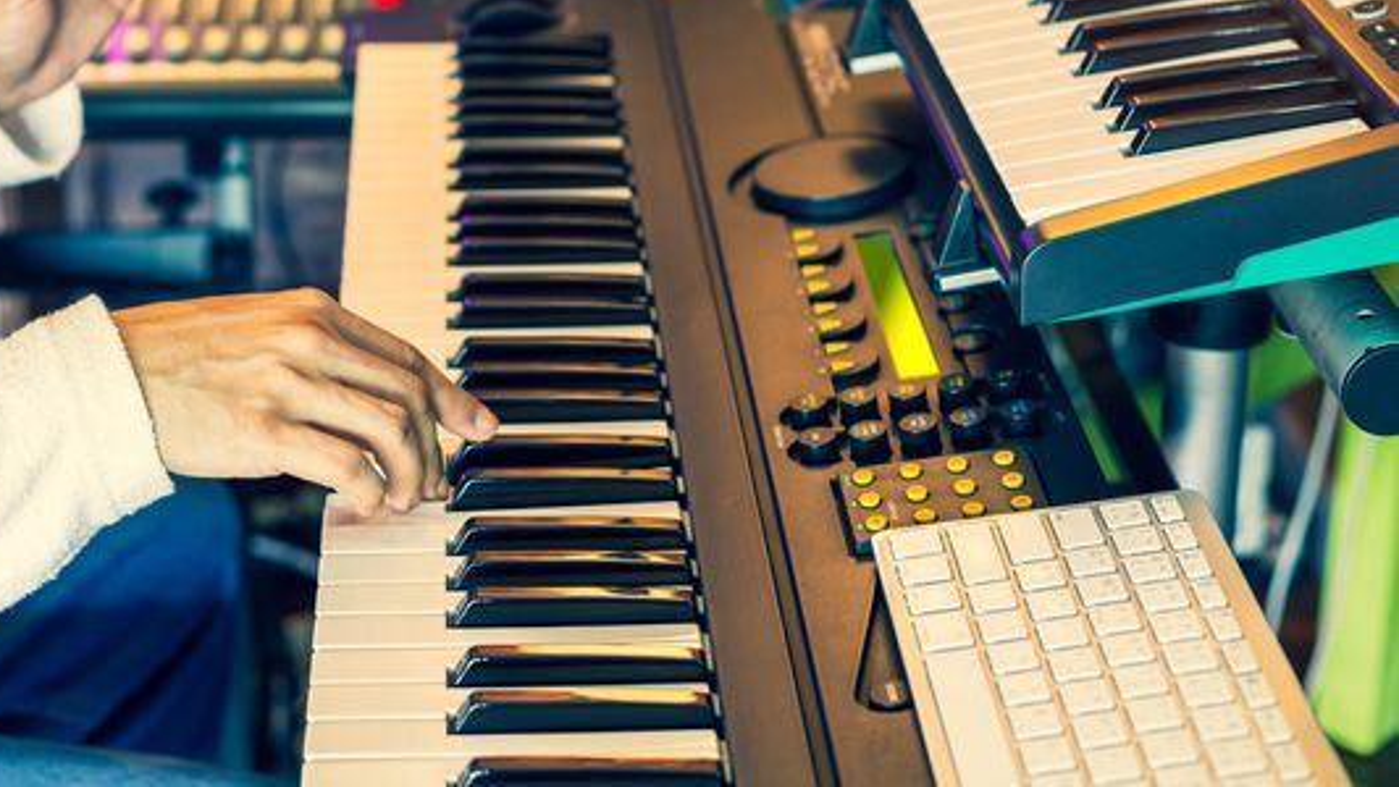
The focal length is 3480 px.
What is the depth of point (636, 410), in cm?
132.2
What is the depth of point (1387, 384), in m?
1.217
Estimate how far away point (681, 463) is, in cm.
129.1
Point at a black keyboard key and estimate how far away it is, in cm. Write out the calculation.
Location: (584, 712)
Edges: (450, 717), (712, 706)
Apparent size = sqrt((712 - 450)^2 + (717 - 706)^2) = 262 px
True size: about 9.0 cm
Distance from the camera = focal length * true size / apparent size = 3480 * 9.0 / 262 = 119.5 cm
